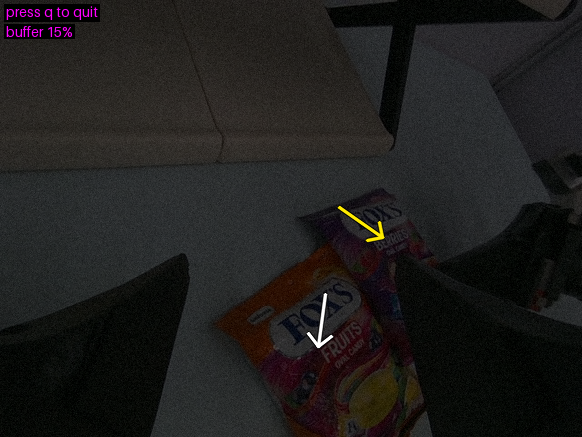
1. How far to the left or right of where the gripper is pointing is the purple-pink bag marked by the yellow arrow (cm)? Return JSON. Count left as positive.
{"left_cm": -8.4}
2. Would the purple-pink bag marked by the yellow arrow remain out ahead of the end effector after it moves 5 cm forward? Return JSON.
{"result": true}
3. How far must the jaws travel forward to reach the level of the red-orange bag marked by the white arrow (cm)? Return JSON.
{"result_cm": 1.1}
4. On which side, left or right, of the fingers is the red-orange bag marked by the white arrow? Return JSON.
{"result": "right"}
